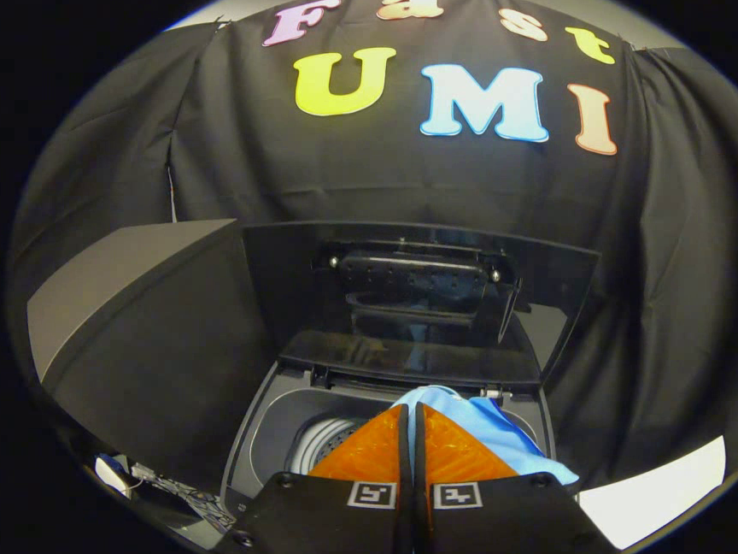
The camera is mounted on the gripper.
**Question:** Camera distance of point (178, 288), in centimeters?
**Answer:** 22.3 cm

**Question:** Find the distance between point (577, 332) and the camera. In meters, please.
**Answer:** 0.806 m

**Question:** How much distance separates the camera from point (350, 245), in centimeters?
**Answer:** 24.1 cm

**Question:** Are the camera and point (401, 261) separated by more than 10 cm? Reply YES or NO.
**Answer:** YES

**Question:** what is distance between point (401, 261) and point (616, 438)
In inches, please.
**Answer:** 35.2 in

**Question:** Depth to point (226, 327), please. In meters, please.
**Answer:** 0.291 m

